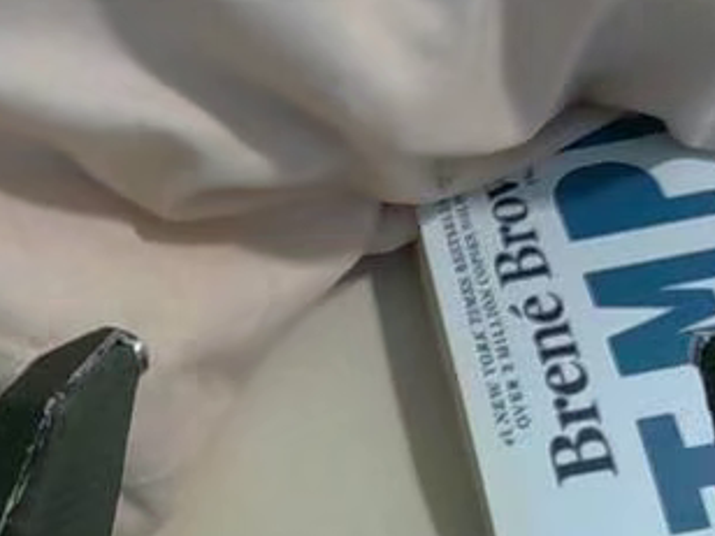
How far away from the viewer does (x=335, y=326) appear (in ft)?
0.773

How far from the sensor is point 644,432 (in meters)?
0.207

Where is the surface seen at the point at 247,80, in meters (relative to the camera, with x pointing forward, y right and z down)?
(0.185, -0.022, -0.037)

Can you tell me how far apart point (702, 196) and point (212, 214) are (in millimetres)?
120

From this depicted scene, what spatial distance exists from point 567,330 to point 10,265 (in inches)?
4.87

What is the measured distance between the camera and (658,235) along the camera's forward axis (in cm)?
23.0

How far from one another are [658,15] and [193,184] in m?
0.100

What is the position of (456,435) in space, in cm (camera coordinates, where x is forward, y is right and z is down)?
(22.0, 2.3, 3.9)

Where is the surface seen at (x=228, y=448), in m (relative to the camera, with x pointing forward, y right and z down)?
(0.224, -0.030, 0.043)

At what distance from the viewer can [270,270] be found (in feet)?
0.708

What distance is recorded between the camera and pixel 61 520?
0.084 meters

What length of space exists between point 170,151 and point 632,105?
11.2 centimetres

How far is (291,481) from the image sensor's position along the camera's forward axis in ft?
0.719

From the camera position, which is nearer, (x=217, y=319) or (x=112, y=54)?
(x=112, y=54)

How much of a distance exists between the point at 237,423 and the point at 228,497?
1.8cm

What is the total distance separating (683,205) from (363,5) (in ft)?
0.334

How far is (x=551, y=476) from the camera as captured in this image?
20.7 centimetres

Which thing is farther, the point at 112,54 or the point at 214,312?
the point at 214,312

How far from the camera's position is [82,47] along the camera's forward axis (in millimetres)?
175

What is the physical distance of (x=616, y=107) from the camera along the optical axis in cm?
23.9

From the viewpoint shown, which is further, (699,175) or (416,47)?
(699,175)
